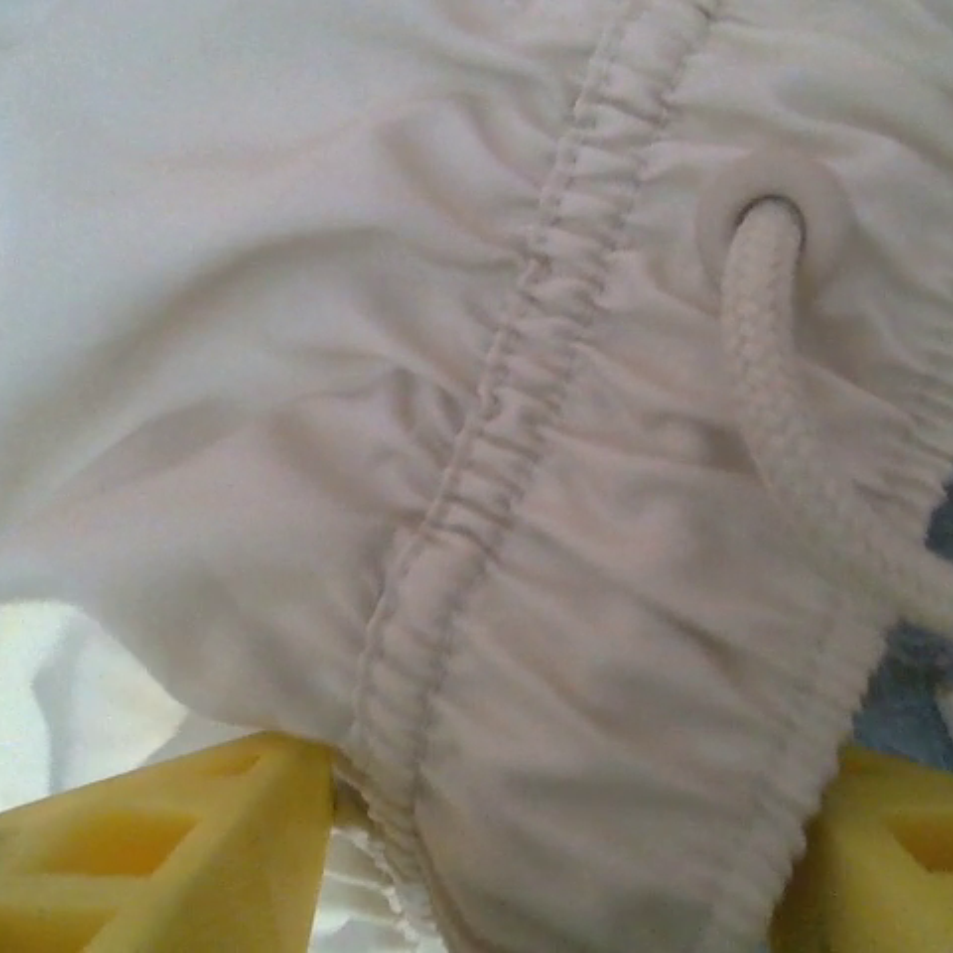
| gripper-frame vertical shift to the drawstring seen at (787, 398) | up by 4.8 centimetres |
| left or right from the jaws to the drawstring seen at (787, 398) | right |
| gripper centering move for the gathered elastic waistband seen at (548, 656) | right by 0.1 centimetres and up by 2.3 centimetres |
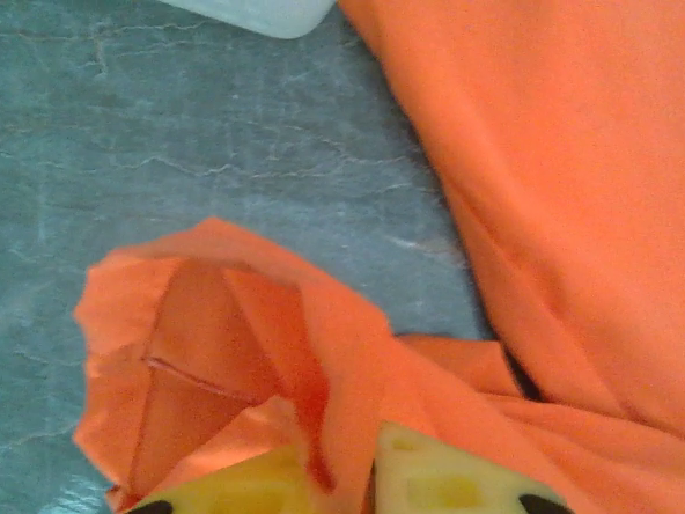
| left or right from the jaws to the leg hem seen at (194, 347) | left |
